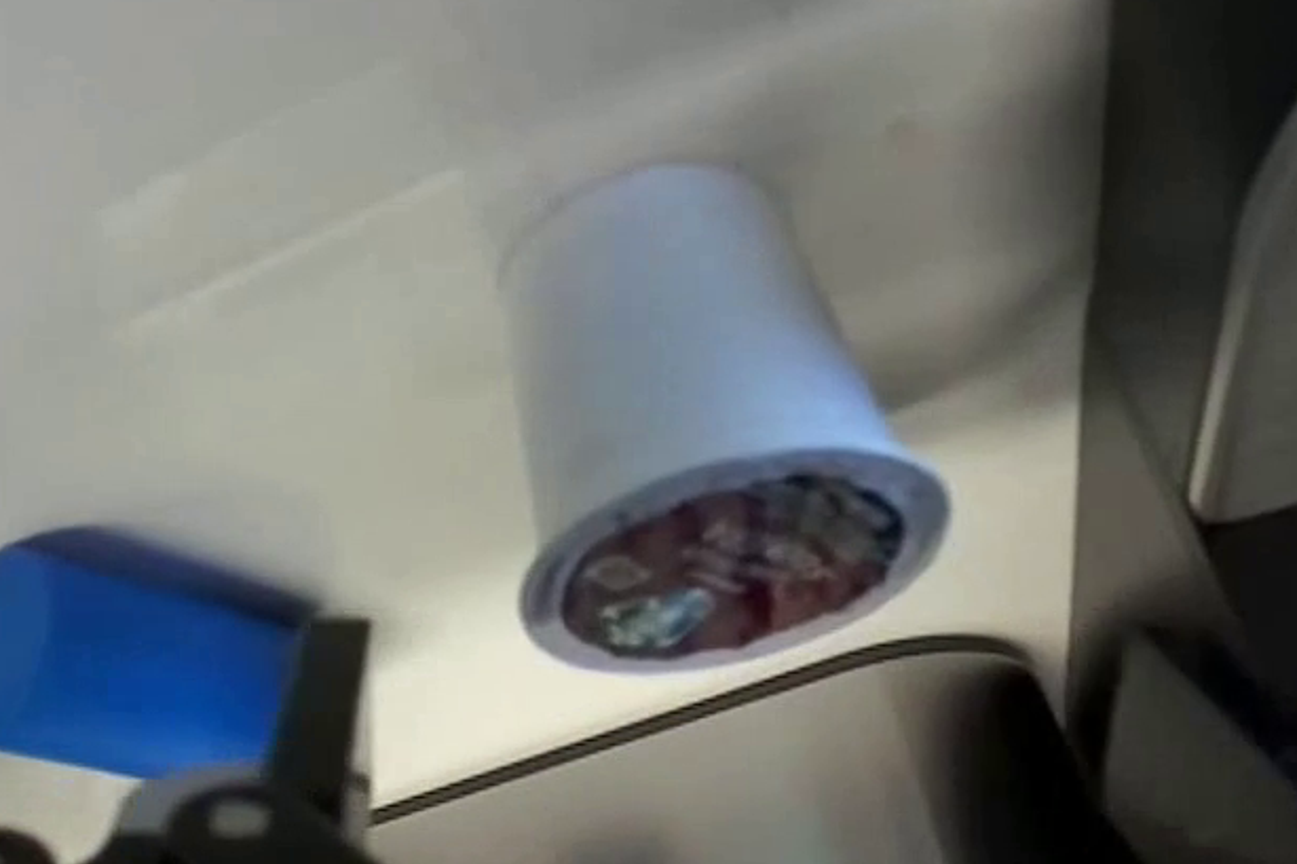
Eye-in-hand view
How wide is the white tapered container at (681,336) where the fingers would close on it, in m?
My estimate is 0.038 m.
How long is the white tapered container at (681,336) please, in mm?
Probably 60 mm.
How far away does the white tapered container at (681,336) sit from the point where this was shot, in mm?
Roughly 162 mm.
